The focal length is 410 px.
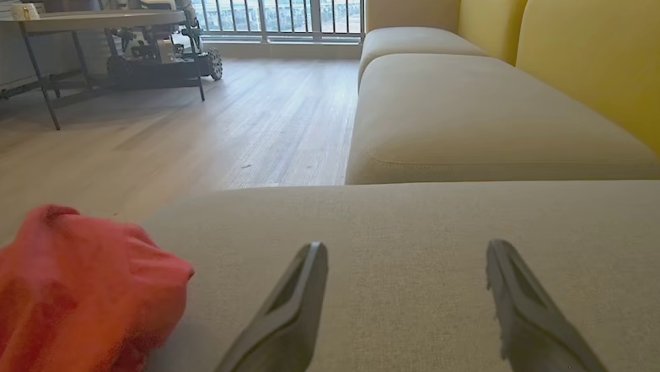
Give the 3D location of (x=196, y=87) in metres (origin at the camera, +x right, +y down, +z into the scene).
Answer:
(-0.791, -0.597, 2.664)

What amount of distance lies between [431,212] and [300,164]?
113.7 cm

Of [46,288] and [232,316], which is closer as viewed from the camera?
[46,288]

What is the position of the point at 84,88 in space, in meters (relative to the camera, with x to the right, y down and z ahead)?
(-1.372, -0.549, 2.568)

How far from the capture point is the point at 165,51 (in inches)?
105.05

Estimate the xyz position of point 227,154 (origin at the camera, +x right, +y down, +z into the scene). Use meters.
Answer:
(-0.380, -0.118, 1.648)

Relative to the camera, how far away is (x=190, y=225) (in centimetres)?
45.4

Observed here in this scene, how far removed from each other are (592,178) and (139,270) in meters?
0.685

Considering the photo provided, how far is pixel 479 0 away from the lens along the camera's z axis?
1.946m

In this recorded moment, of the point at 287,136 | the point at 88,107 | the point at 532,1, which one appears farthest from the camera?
the point at 88,107

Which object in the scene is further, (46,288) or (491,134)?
(491,134)

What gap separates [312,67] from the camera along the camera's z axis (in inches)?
122.94

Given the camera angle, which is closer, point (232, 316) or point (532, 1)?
point (232, 316)

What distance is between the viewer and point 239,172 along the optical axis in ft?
4.913

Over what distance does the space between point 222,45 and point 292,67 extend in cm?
76.9

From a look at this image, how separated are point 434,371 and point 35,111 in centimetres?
260.2

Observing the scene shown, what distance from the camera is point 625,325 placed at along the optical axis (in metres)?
0.257

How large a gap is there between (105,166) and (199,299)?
1.450 meters

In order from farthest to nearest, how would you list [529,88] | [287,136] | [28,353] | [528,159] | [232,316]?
[287,136], [529,88], [528,159], [232,316], [28,353]

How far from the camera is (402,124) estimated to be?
2.471ft

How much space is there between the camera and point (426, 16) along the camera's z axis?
8.125 ft

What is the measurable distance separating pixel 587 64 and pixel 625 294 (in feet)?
2.771

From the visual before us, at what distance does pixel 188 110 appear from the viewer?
7.193 ft
